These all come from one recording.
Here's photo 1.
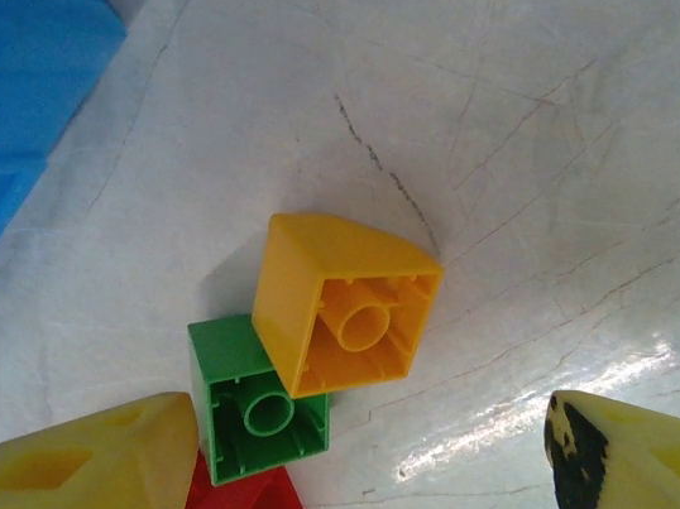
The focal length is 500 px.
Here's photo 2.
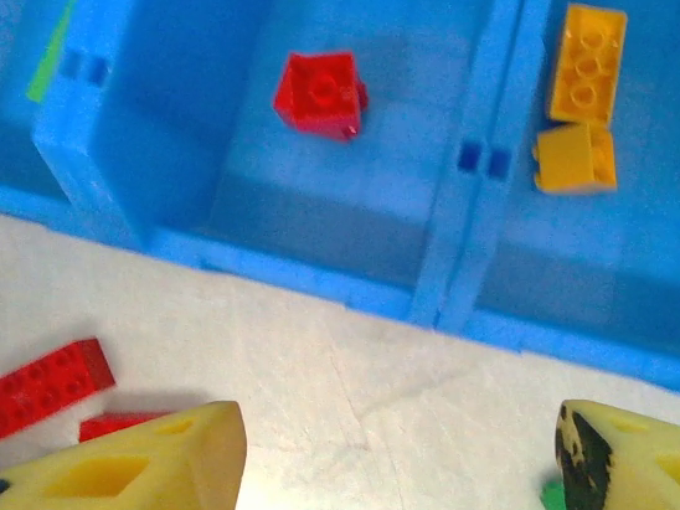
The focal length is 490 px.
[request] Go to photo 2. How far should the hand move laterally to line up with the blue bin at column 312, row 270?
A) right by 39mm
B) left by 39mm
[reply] B)
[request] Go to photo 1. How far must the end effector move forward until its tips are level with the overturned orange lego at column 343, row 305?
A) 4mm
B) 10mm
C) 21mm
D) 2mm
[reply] C)
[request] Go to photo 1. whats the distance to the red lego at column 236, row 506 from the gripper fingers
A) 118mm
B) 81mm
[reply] B)
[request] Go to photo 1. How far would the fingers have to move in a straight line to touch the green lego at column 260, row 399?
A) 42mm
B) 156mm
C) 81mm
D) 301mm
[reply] A)
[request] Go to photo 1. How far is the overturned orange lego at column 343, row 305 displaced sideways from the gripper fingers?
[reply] left by 6mm
